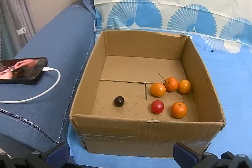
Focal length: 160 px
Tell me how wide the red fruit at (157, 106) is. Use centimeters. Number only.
3.2
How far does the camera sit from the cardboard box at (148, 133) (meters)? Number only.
0.272
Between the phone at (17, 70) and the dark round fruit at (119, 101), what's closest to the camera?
phone
